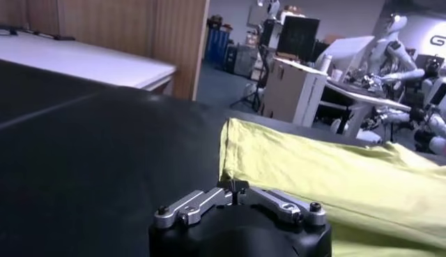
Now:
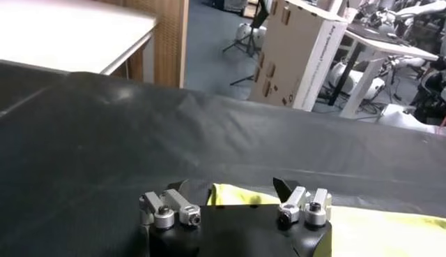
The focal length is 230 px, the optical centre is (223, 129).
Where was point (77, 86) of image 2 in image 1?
[123, 92]
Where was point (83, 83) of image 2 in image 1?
[127, 91]
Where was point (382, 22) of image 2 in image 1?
[371, 85]
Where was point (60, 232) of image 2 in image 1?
[119, 143]
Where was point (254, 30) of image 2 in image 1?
[259, 89]
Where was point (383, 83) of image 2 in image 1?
[380, 138]
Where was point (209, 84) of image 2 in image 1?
hidden
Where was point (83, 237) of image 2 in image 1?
[131, 146]
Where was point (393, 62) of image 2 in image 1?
[382, 117]
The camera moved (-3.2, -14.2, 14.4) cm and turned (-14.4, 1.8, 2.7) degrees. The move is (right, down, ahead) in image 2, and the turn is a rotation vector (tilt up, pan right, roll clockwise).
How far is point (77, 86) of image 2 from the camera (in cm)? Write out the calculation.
Same point in image 1: (123, 92)
Lens distortion: small
Corrected for the turn = (123, 92) rotated by (14.4, -1.8, -2.7) degrees = (103, 33)
Parallax in y = 33 - 86 = -53 px
Pixels from centre = 33 - 129 = -96 px
Depth = (focal length * move down - pixels from centre * move ahead) / parallax = (230 * (-14.2) - (-96) * 14.4) / (-53) = (-3266 - (-1382.4)) / (-53) = -1883.6 / (-53) = 35.5 cm
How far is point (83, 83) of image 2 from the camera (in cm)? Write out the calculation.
Same point in image 1: (127, 91)
Lens distortion: small
Corrected for the turn = (127, 91) rotated by (14.4, -1.8, -2.7) degrees = (107, 32)
Parallax in y = 32 - 83 = -51 px
Pixels from centre = 32 - 129 = -97 px
Depth = (focal length * move down - pixels from centre * move ahead) / parallax = (230 * (-14.2) - (-97) * 14.4) / (-51) = (-3266 - (-1396.8)) / (-51) = -1869.2 / (-51) = 36.7 cm
